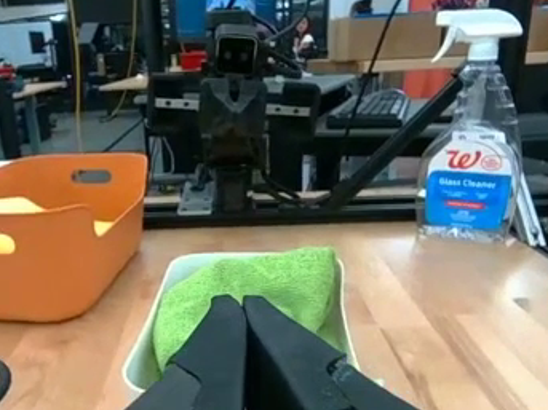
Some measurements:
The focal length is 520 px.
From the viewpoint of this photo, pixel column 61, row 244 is 46.0 cm away.
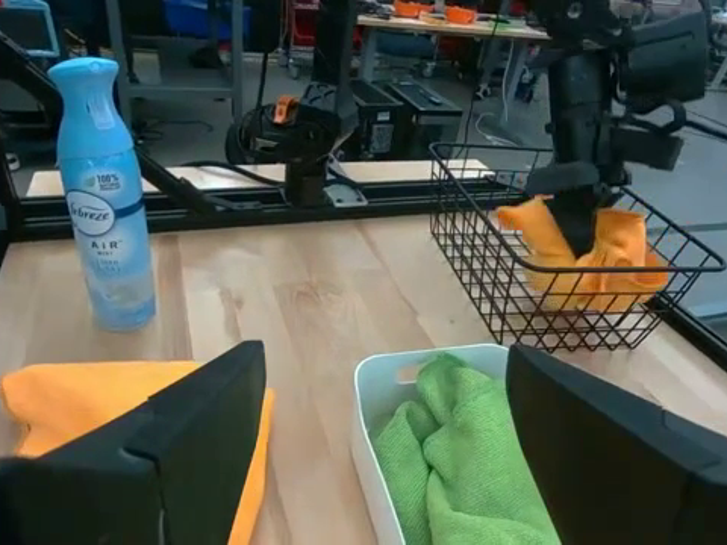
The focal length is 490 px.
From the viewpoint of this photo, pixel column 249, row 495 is 32.6 cm away.
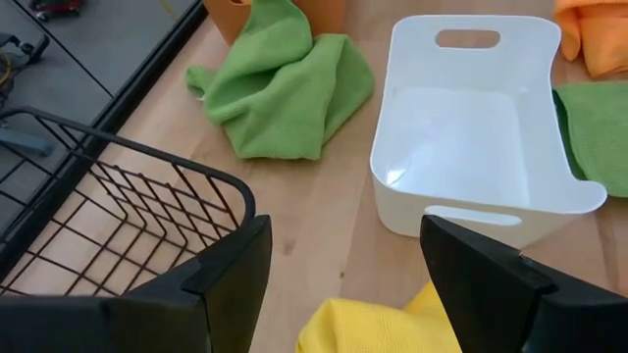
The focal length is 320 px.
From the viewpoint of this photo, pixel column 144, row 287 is 6.1 cm away.
